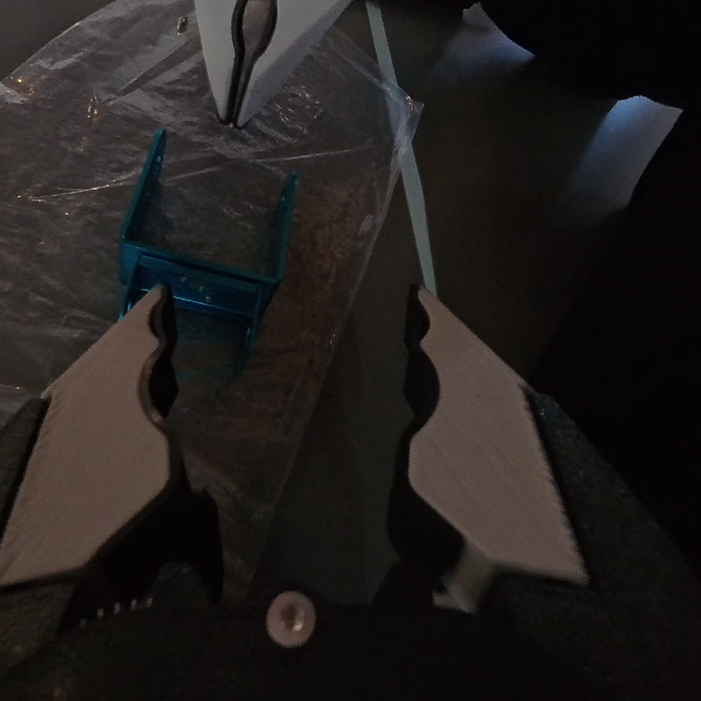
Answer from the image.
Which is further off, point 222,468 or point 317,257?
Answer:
Checking point 222,468 against point 317,257, the farther from the camera turns out to be point 317,257.
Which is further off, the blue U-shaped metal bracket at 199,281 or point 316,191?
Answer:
Checking the blue U-shaped metal bracket at 199,281 against point 316,191, the farther from the camera turns out to be point 316,191.
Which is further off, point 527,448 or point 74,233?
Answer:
Checking point 527,448 against point 74,233, the farther from the camera turns out to be point 74,233.
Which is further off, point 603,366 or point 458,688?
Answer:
Checking point 603,366 against point 458,688, the farther from the camera turns out to be point 603,366.
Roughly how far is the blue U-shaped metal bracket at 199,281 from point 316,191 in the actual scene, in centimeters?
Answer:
The segment joining the blue U-shaped metal bracket at 199,281 and point 316,191 has a length of 9 cm.
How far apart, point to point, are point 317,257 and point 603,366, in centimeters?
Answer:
A straight line from point 317,257 to point 603,366 would be 14 cm long.
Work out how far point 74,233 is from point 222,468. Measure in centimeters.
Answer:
A string stretched from point 74,233 to point 222,468 would measure 10 cm.
